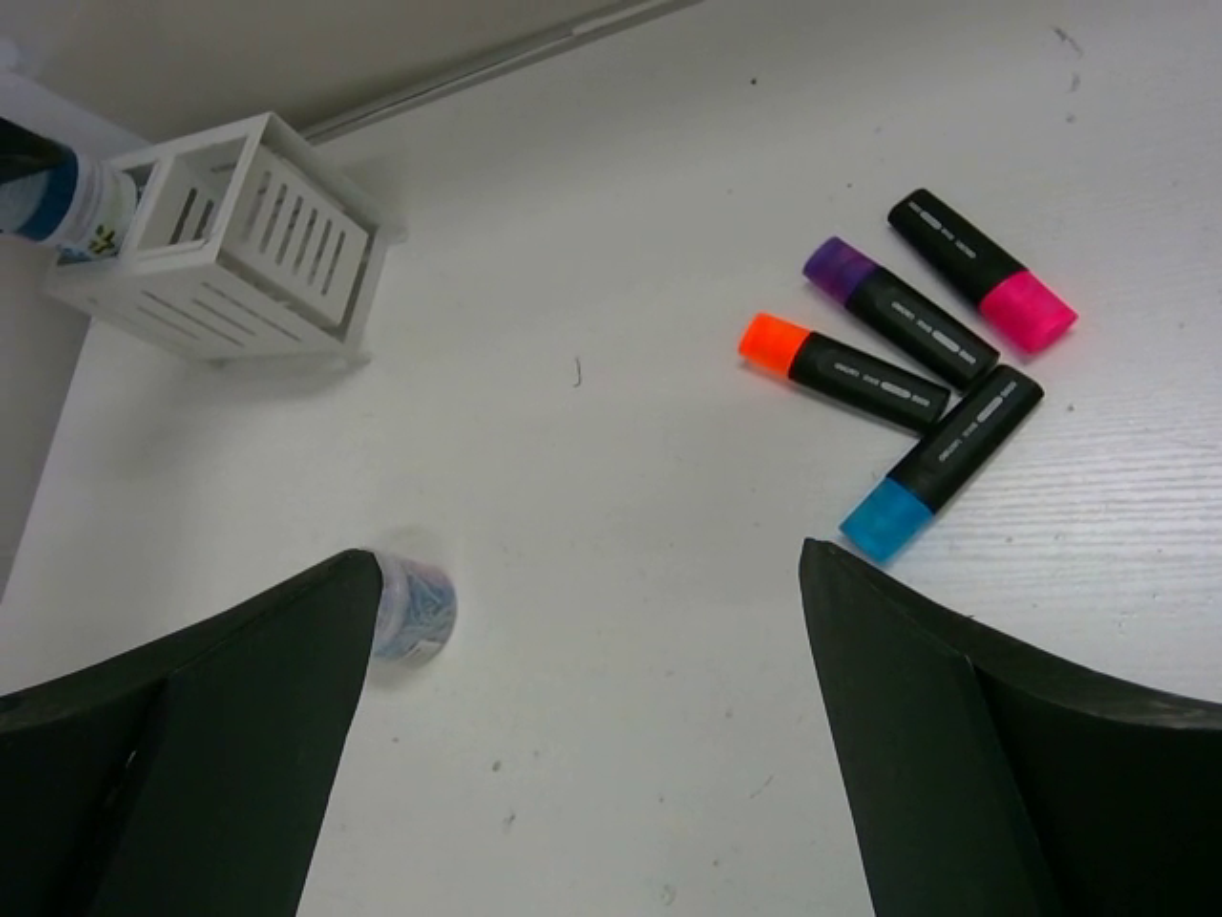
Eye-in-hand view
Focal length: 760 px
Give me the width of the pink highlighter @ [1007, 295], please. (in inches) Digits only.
1.0
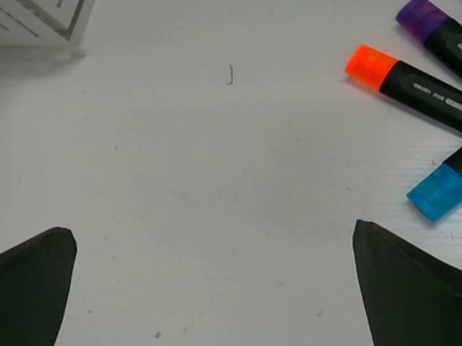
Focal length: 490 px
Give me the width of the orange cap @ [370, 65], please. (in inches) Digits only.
1.1
